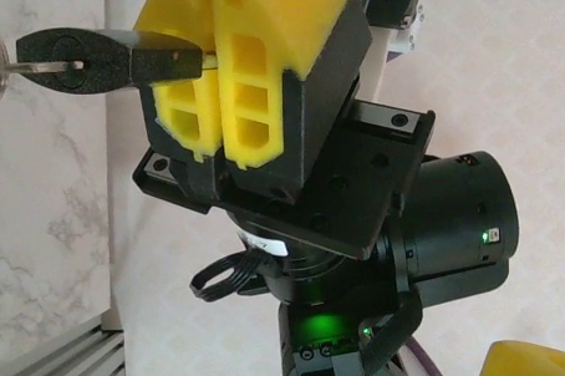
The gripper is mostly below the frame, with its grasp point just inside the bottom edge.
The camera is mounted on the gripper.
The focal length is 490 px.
* **hand-frame displacement to the key (centimetres):** left: 3, up: 5, forward: 3
